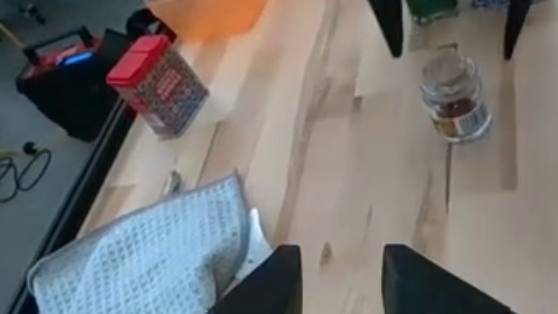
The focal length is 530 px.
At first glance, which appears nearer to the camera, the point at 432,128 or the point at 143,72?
the point at 432,128

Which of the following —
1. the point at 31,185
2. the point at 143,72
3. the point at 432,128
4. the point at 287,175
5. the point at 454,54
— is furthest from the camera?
the point at 31,185

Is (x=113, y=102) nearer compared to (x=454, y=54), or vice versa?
(x=454, y=54)

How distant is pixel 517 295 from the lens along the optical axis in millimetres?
297

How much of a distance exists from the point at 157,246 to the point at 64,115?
2129 millimetres

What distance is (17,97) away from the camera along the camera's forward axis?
3.29 metres

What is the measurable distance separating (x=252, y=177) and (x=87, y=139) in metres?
2.20

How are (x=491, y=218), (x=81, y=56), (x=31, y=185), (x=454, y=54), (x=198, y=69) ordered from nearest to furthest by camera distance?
(x=491, y=218)
(x=454, y=54)
(x=198, y=69)
(x=81, y=56)
(x=31, y=185)

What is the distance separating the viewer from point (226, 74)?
58.9cm

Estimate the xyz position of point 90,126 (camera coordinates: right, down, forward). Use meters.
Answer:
(-0.838, -0.134, 2.394)

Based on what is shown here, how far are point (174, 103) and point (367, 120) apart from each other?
8.18 inches

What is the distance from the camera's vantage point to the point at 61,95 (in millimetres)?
2244

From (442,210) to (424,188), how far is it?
24 mm

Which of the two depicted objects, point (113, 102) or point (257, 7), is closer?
point (257, 7)

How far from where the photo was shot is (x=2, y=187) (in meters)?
2.66

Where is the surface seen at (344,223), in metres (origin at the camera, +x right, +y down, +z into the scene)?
(0.048, 0.049, 0.387)

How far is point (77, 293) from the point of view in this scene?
1.393ft

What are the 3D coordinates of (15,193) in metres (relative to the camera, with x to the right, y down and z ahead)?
(-1.259, 0.177, 2.558)

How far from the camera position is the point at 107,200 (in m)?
0.54

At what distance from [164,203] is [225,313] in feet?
1.33

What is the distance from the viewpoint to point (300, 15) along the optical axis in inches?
23.40

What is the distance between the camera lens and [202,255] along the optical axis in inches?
15.11
